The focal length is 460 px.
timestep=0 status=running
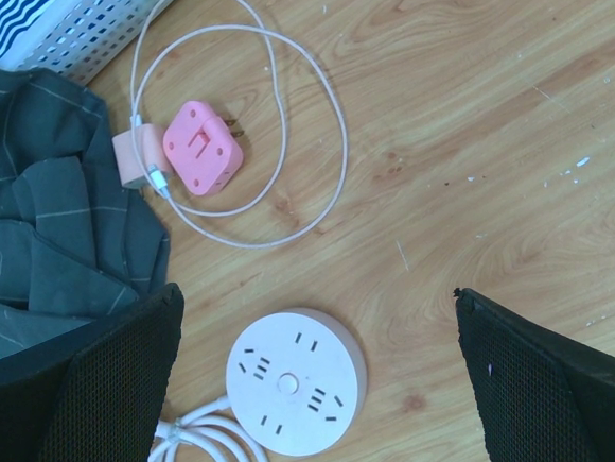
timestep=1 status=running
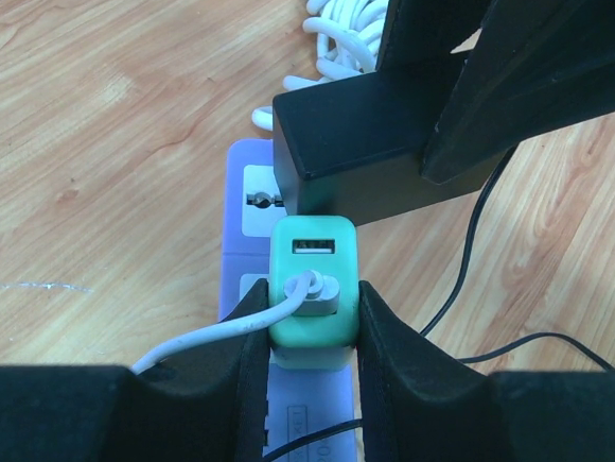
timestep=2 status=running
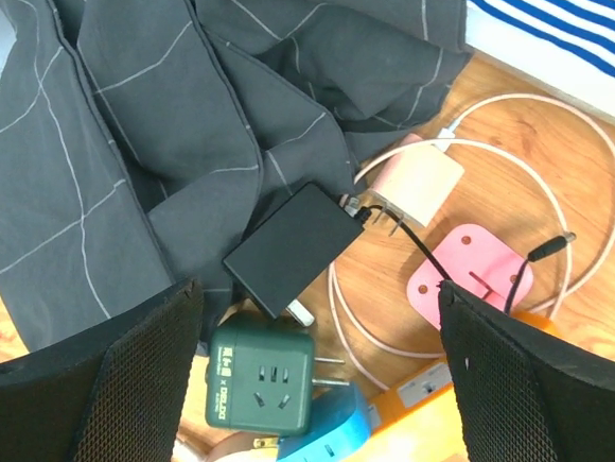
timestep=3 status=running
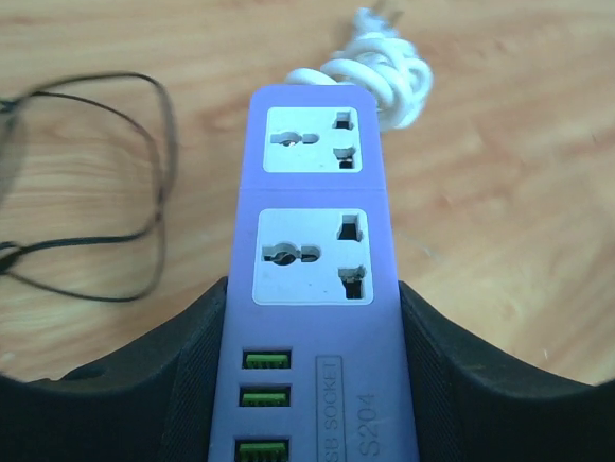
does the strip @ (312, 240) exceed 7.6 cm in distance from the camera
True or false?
True
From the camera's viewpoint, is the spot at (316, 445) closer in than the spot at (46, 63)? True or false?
True
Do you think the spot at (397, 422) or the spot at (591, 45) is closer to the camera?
The spot at (397, 422)
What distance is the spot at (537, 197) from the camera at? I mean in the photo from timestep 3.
Approx. 36.6 cm
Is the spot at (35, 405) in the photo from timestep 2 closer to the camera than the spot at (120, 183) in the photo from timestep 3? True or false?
True
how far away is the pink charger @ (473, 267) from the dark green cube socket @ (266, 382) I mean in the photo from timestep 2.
Approx. 13.7 cm
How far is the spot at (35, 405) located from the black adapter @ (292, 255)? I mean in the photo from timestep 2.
Approx. 19.2 cm
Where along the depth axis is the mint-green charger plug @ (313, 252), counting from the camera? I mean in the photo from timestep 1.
Approx. 13.4 cm
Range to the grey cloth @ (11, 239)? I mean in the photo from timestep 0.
Approx. 37.8 cm
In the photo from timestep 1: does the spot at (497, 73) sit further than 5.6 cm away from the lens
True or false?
True
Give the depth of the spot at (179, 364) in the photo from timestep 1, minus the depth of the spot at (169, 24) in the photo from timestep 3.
-20.5 cm
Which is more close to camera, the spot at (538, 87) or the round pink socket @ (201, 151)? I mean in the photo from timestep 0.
The spot at (538, 87)
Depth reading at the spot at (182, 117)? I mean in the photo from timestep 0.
Approx. 36.7 cm
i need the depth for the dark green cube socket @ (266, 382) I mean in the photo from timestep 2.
Approx. 24.5 cm
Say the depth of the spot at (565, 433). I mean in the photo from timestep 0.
Approx. 7.8 cm
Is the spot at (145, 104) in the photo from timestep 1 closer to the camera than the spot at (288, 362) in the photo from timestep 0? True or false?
True
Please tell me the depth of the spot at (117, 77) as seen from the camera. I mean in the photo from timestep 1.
Approx. 24.4 cm
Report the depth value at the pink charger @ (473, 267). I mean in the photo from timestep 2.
Approx. 27.0 cm
